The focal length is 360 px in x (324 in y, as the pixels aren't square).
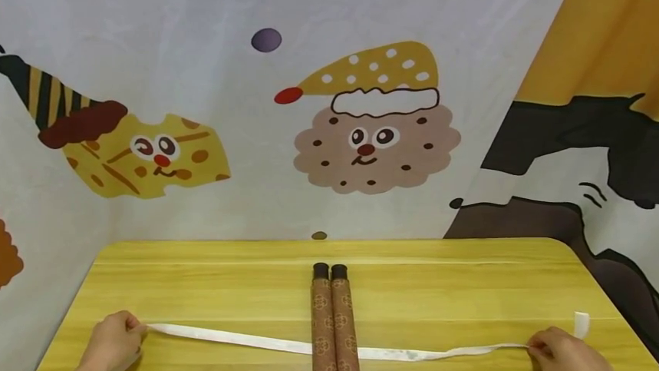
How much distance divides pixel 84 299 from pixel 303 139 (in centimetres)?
52.2

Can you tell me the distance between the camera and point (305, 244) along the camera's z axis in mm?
774

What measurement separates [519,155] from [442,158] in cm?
13.3

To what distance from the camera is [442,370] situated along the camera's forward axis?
593 millimetres

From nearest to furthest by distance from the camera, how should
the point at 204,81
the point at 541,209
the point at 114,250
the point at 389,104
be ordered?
1. the point at 204,81
2. the point at 389,104
3. the point at 114,250
4. the point at 541,209

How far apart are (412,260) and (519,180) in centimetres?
26.5

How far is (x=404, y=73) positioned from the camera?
519 mm

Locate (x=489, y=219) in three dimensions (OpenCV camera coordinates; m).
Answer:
(0.329, 0.078, 0.781)

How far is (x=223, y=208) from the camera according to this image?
68.5cm

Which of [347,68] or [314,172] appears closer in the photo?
[347,68]

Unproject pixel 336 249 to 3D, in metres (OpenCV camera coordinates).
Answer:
(0.014, 0.152, 0.775)

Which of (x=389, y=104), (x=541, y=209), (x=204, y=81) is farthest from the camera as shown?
(x=541, y=209)

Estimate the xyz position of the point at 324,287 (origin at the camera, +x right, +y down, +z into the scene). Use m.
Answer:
(-0.010, 0.208, 0.657)

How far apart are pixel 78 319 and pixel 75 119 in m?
0.383

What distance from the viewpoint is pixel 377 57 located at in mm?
496

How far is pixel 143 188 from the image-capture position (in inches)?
24.99

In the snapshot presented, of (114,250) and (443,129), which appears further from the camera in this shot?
(114,250)

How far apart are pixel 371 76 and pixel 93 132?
43.1cm

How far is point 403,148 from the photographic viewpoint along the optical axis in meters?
0.623

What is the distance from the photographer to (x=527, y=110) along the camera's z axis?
1.941 feet

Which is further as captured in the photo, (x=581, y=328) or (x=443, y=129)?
(x=581, y=328)

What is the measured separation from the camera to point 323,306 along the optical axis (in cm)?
62.5

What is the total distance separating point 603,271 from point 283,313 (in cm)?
64.2
